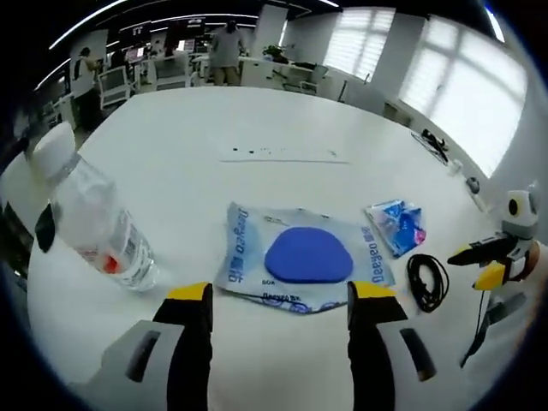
In this picture, how far from the camera is the spot at pixel [348, 184]? I need it in cm.

34.4 cm

In this picture, how far from the camera is the spot at pixel [268, 348]? I need it in cm.

13.8 cm

In this picture, how far from the camera is the white table located at [257, 120]? I need it in cm.

45.8 cm

In this picture, how far from the camera is the pale blue pouch located at [304, 255]? I need it in cm.

20.8 cm

In this picture, how far from the camera is the spot at pixel [259, 219]? I need it in cm.

22.5 cm

In this picture, how far from the camera is the spot at pixel [271, 183]? I need it in cm.

29.6 cm

Checking: how far is the spot at pixel [277, 140] from my camera right now? I need it in cm.

39.7 cm

